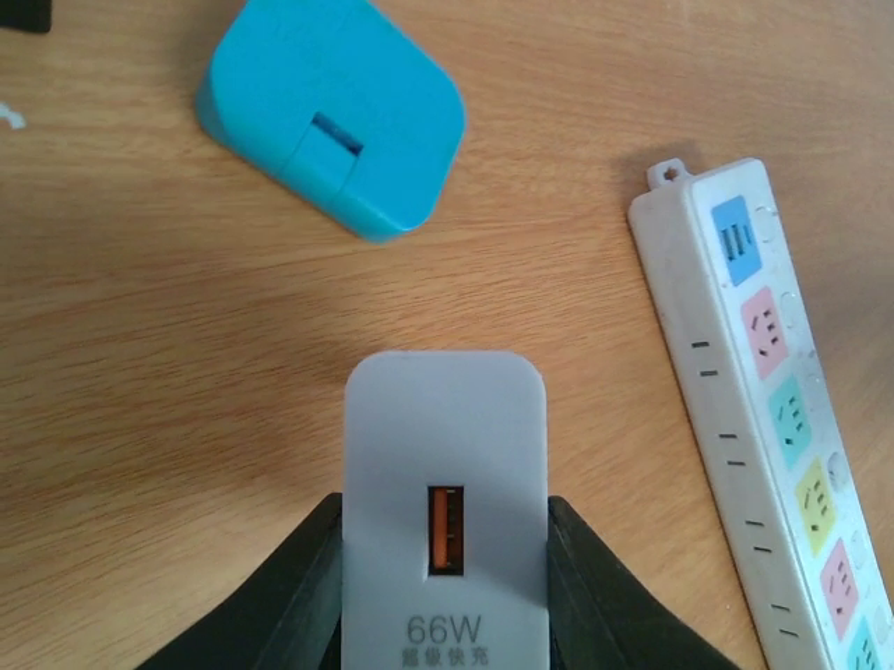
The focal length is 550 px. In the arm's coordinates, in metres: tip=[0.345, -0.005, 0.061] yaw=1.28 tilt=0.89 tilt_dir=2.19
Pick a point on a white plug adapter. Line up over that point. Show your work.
White plug adapter: pixel (444, 426)
Where the gripper would land: (446, 524)
Gap right in the image ≈ -0.013 m
Gap up in the image ≈ 0.017 m
Image right, in the arm's axes = (cos(yaw), sin(yaw)) = (cos(1.28), sin(1.28)) = (0.287, 0.958)
Image up, in the arm's axes = (-sin(yaw), cos(yaw)) = (-0.958, 0.287)
Move = gap right * image right + gap up * image up = -0.013 * (0.287, 0.958) + 0.017 * (-0.958, 0.287) = (-0.020, -0.008) m
Target = tip + move = (0.345, -0.005) + (-0.020, -0.008) = (0.325, -0.013) m
Distance to move = sqrt((-0.020)^2 + (-0.008)^2) = 0.022 m
Lined up to begin with (within 0.02 m)? 0.022 >= 0.02, so no
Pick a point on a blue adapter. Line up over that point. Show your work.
Blue adapter: pixel (317, 91)
Where the gripper would land: (446, 524)
Gap right in the image ≈ -0.015 m
Gap up in the image ≈ 0.099 m
Image right, in the arm's axes = (cos(yaw), sin(yaw)) = (cos(1.28), sin(1.28)) = (0.287, 0.958)
Image up, in the arm's axes = (-sin(yaw), cos(yaw)) = (-0.958, 0.287)
Move = gap right * image right + gap up * image up = -0.015 * (0.287, 0.958) + 0.099 * (-0.958, 0.287) = (-0.099, 0.014) m
Target = tip + move = (0.345, -0.005) + (-0.099, 0.014) = (0.246, 0.009) m
Distance to move = sqrt((-0.099)^2 + 0.014^2) = 0.100 m
Lined up to begin with (within 0.02 m)? 0.100 >= 0.02, so no
